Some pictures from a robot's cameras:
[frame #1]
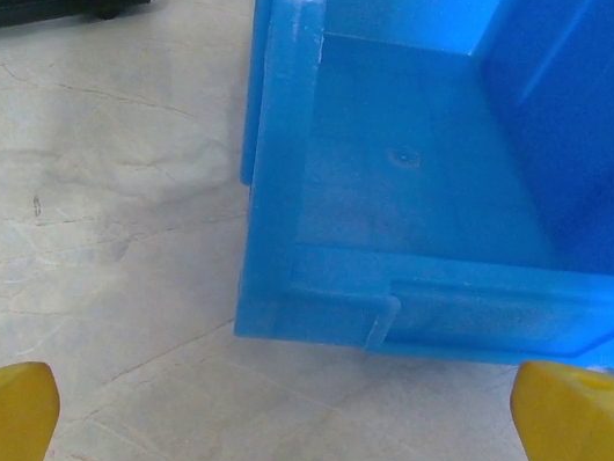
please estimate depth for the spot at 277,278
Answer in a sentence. The camera's distance to the spot at 277,278 comes out to 11.4 centimeters.
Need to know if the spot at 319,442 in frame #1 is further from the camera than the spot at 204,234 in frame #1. No
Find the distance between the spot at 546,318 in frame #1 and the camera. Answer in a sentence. The camera sees the spot at 546,318 in frame #1 at a depth of 13.3 centimeters.
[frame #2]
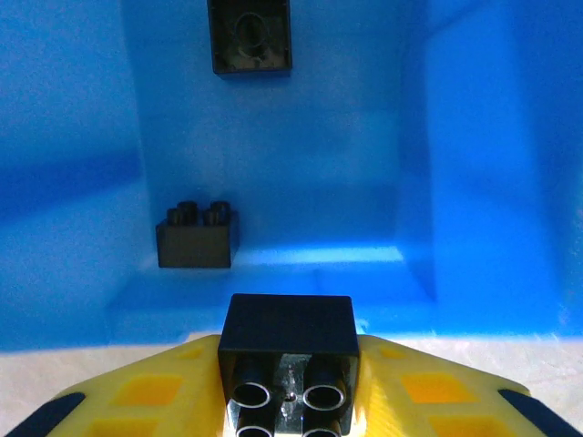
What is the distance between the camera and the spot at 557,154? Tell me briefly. The depth of the spot at 557,154 is 7.5 centimeters.
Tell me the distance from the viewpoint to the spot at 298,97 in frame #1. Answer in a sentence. The camera's distance to the spot at 298,97 in frame #1 comes out to 9.4 centimeters.
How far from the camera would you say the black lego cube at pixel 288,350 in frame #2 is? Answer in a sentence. The distance between the lens and the black lego cube at pixel 288,350 in frame #2 is 7.6 centimeters.
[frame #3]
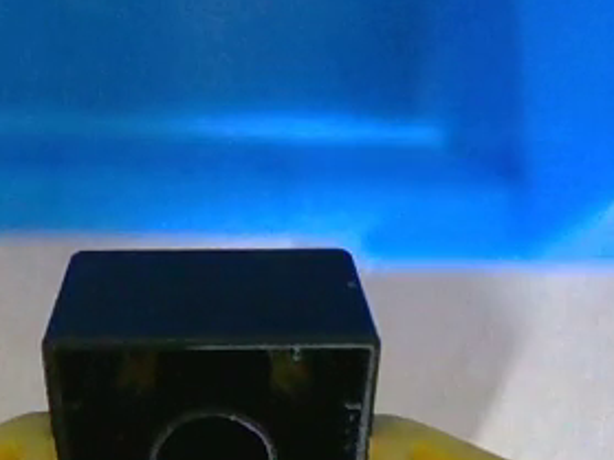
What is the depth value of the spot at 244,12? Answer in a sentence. The z-distance from the camera to the spot at 244,12 is 19.5 centimeters.
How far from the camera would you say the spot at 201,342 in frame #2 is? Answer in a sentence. The spot at 201,342 in frame #2 lies at roughly 8.4 centimeters from the camera.
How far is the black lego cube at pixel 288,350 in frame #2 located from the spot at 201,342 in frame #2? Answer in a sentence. The distance of the black lego cube at pixel 288,350 in frame #2 from the spot at 201,342 in frame #2 is about 2.1 centimeters.
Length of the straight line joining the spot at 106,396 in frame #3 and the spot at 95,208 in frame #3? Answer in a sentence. Measured in 3D, the distance from the spot at 106,396 in frame #3 to the spot at 95,208 in frame #3 is 7.2 centimeters.
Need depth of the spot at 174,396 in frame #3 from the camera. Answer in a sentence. From the lens, the spot at 174,396 in frame #3 is about 8.4 centimeters away.
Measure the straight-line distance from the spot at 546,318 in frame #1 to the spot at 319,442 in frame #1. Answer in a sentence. Going straight from the spot at 546,318 in frame #1 to the spot at 319,442 in frame #1 covers 7.8 centimeters.
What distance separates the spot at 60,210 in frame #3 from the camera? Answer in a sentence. The distance from the camera to the spot at 60,210 in frame #3 is 14.8 centimeters.
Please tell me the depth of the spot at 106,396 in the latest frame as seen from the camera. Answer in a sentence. The camera sees the spot at 106,396 in the latest frame at a depth of 8.3 centimeters.
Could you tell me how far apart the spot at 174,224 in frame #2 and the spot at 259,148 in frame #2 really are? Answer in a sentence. From the spot at 174,224 in frame #2 to the spot at 259,148 in frame #2 it is 5.4 centimeters.
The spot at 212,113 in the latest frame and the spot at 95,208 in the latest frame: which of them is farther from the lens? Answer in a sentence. Between the spot at 212,113 in the latest frame and the spot at 95,208 in the latest frame, the greater distance from the camera belongs to the spot at 212,113 in the latest frame.
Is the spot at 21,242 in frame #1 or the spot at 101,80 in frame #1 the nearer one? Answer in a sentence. Checking the spot at 21,242 in frame #1 against the spot at 101,80 in frame #1, the one with less depth is the spot at 21,242 in frame #1.
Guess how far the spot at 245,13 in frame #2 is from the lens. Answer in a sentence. The spot at 245,13 in frame #2 appears at a camera distance of 14.0 centimeters.
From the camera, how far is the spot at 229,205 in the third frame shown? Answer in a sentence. The spot at 229,205 in the third frame shown lies at roughly 15.9 centimeters from the camera.
